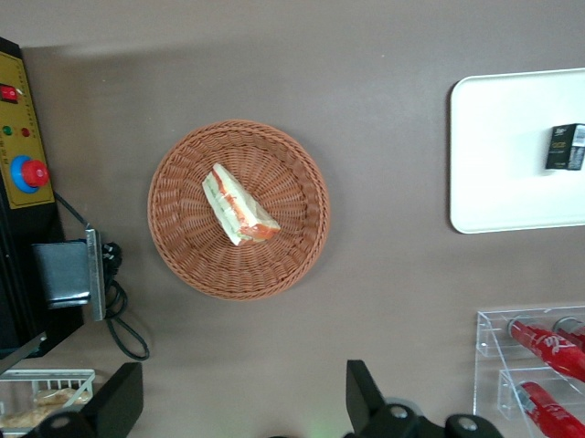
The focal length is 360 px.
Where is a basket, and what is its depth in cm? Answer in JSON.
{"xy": [183, 246], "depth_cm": 61.0}
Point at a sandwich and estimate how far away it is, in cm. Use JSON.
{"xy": [240, 205], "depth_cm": 51.8}
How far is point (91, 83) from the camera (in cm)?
59.5
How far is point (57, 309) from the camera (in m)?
0.591
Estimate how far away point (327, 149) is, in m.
0.611
